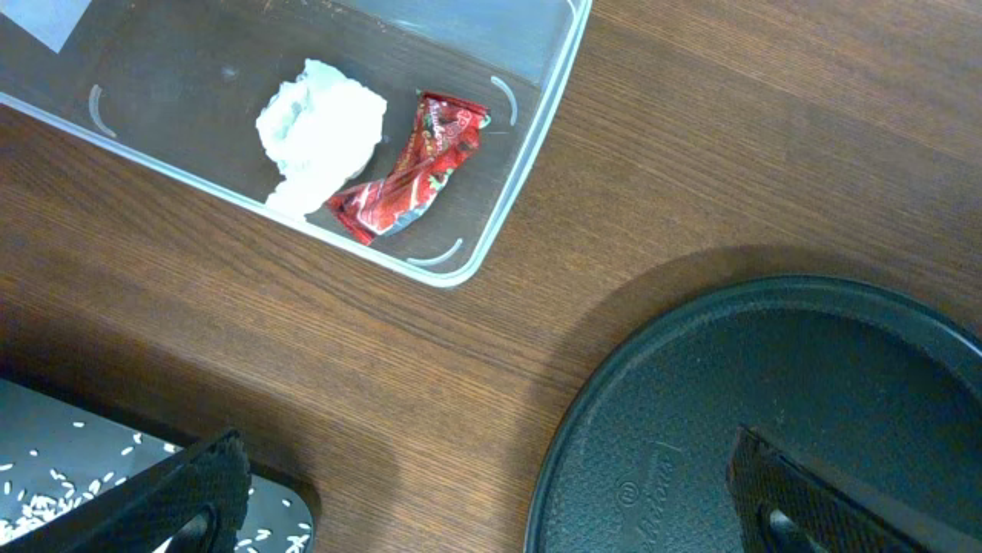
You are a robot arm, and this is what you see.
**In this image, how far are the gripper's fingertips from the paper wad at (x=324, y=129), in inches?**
about 10.5 inches

